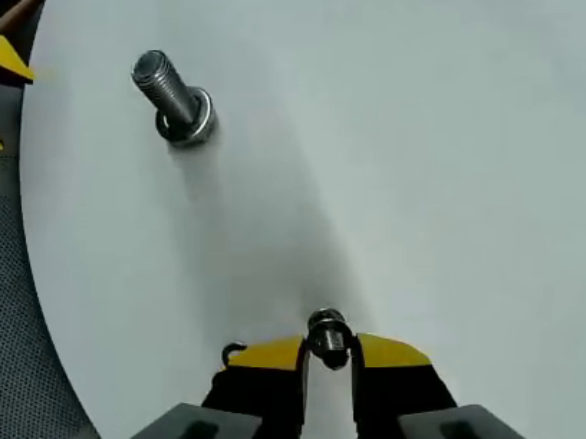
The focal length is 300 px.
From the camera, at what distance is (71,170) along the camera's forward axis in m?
0.18

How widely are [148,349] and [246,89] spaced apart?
0.569ft

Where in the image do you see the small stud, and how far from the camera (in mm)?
(328, 334), 125 mm

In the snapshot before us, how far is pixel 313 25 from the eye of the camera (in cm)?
18.4

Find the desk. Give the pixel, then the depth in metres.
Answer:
(443, 121), 0.170 metres

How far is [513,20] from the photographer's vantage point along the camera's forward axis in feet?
0.59

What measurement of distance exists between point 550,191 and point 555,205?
0.01m

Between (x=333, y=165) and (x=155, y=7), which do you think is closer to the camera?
(x=333, y=165)

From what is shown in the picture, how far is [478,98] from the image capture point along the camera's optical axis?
0.17m

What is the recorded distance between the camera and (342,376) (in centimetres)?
15.2

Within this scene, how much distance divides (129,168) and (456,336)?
228mm

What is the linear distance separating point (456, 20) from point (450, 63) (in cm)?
5.4

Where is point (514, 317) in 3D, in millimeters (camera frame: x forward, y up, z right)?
(150, -67, 142)

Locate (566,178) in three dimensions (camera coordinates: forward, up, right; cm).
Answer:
(16.0, 2.9, 20.9)

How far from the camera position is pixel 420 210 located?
163 millimetres

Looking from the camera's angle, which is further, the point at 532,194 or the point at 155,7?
the point at 155,7

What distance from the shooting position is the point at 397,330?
6.07 inches

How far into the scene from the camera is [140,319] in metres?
0.16

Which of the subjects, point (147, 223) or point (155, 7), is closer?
point (147, 223)
